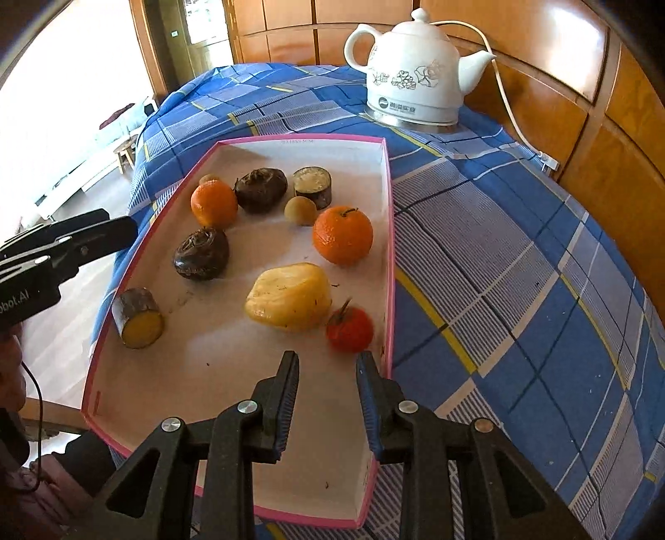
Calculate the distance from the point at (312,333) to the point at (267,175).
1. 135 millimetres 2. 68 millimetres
1
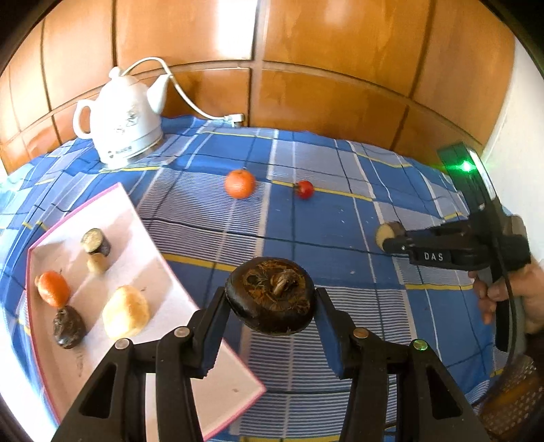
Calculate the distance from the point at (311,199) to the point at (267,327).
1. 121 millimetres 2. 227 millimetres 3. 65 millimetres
2
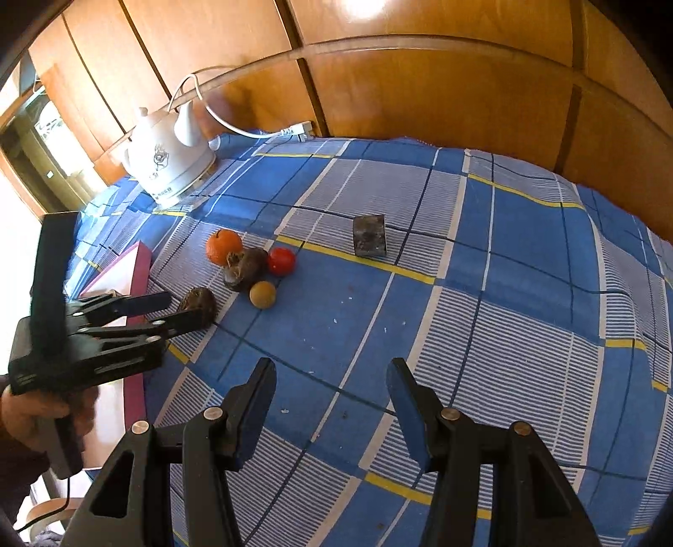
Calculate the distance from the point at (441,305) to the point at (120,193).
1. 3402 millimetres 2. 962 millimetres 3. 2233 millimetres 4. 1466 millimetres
2
